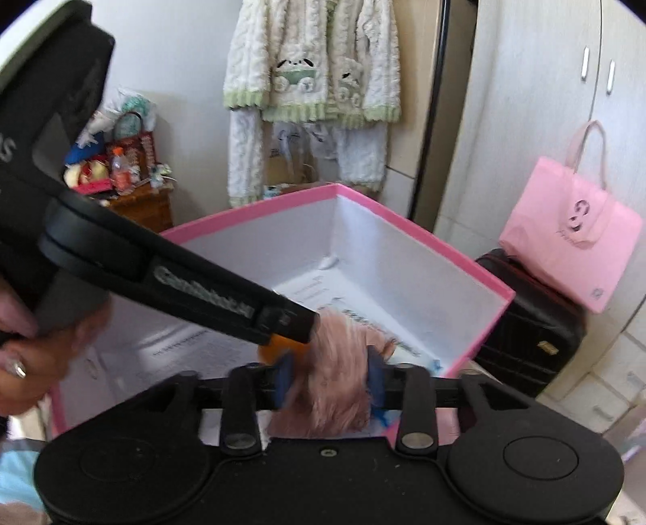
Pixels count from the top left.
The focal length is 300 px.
(1) Answer this for the image: the dark suitcase @ 525,335 closer to the camera than point 142,129? Return a boolean.
Solution: true
(2) If I'm looking through this camera, how far away is the fluffy white-and-green cardigan @ 311,65 (inches)? Number only.
Solution: 26.2
(3) How far away from the viewer does point 245,373 sit (inches)? Number only.
Solution: 3.5
(4) Quick one: depth of point 352,217 (inches)? Number only.
Solution: 11.9
(5) Does the camera see point 471,393 at a greater distance than point 275,233? Return a boolean.
Solution: false
(6) Estimate depth: point 420,102. I need it in inches. Number only.
Solution: 33.6
(7) So how far away from us is point 235,71 in this picture (inches)? Number only.
Solution: 24.5
(8) distance from the fluffy white-and-green cardigan @ 311,65 to point 245,373 (inches)? Number only.
Solution: 33.9
